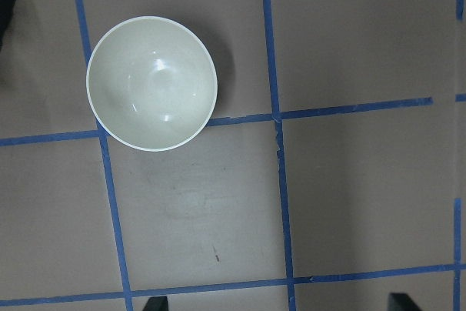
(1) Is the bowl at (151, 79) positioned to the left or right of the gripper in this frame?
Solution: Left
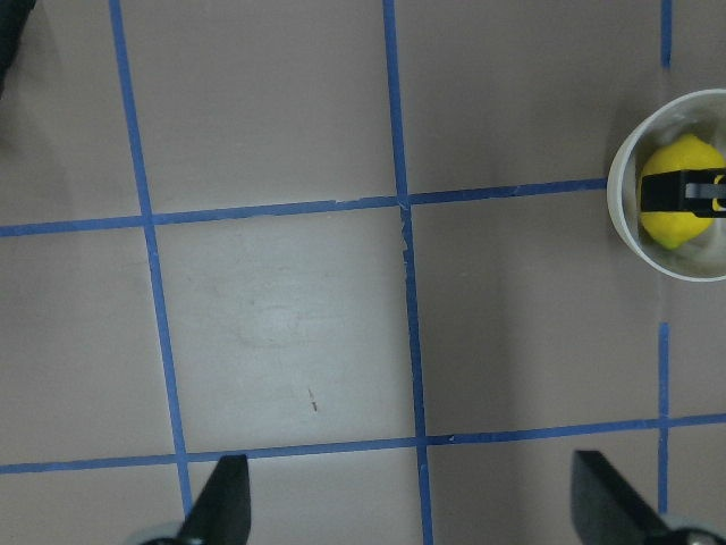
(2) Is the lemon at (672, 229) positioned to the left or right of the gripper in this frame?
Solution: Right
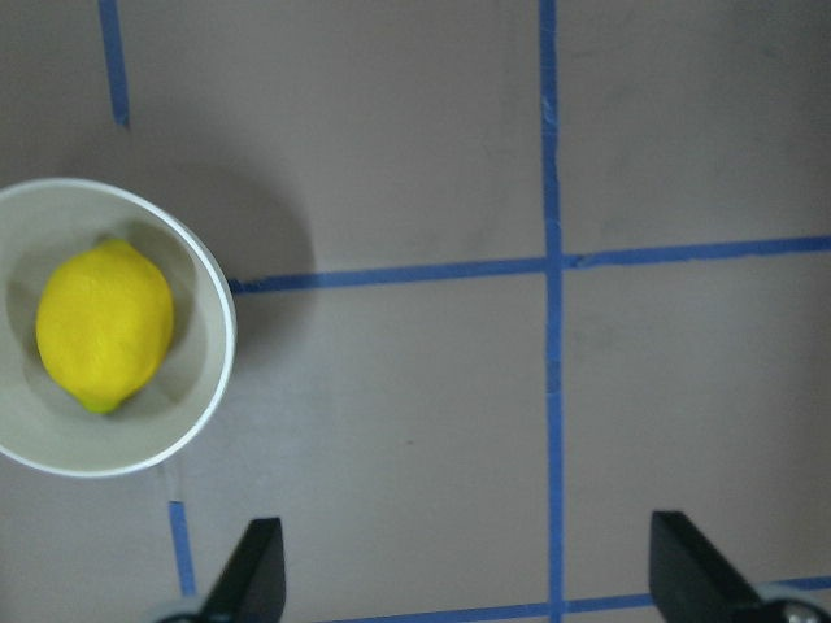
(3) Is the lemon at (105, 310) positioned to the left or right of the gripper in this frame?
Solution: Left
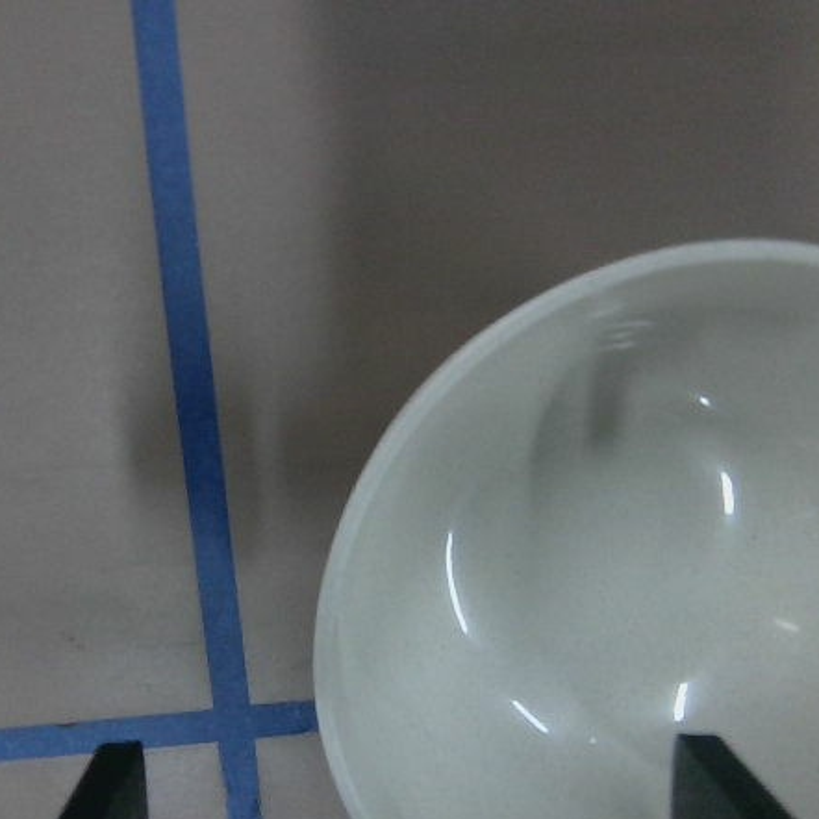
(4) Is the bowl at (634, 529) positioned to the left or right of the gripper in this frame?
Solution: Right
